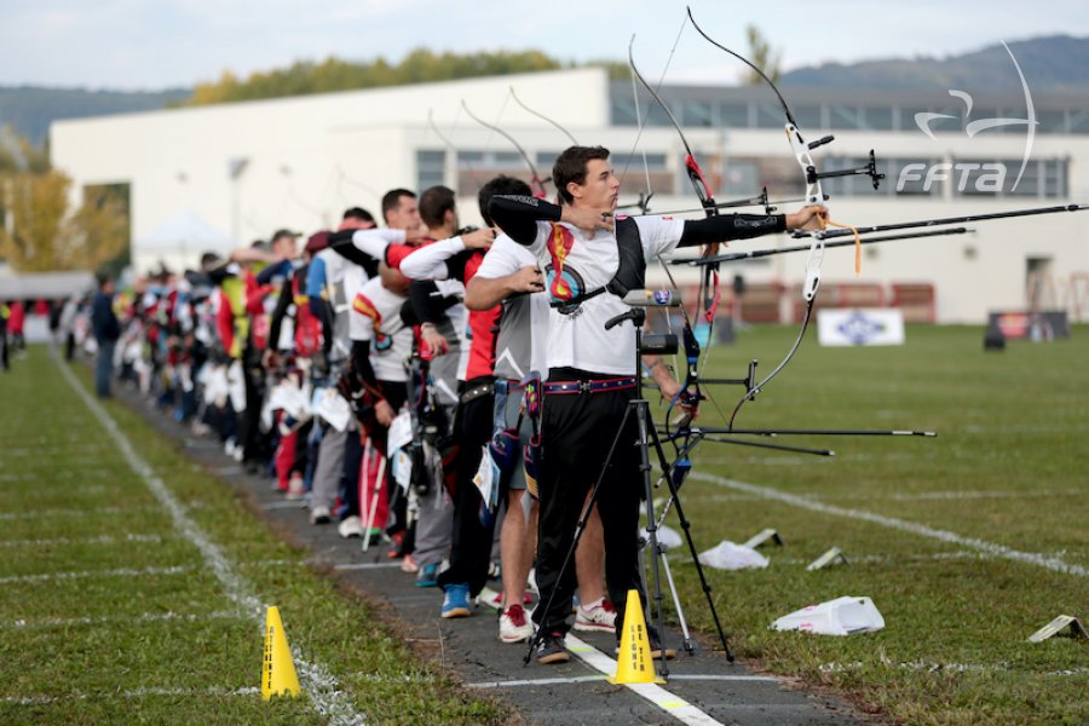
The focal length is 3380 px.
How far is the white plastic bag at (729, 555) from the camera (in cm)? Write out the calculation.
Endpoints: (699, 554), (769, 562)
True size ≈ 38.0 cm
Size in the image = sqrt((769 - 699)^2 + (562 - 554)^2) = 70 px
Distance from the camera = focal length * true size / size in the image = 3380 * 38.0 / 70 = 1834.9 cm
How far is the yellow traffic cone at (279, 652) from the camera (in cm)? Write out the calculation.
Endpoints: (270, 606), (281, 695)
True size ≈ 33.4 cm
Size in the image = sqrt((281 - 270)^2 + (695 - 606)^2) = 90 px
Distance from the camera = focal length * true size / size in the image = 3380 * 33.4 / 90 = 1254.4 cm
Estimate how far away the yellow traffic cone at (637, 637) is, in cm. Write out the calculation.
Endpoints: (635, 589), (618, 684)
True size ≈ 36.2 cm
Size in the image = sqrt((635 - 618)^2 + (684 - 589)^2) = 97 px
Distance from the camera = focal length * true size / size in the image = 3380 * 36.2 / 97 = 1261.4 cm
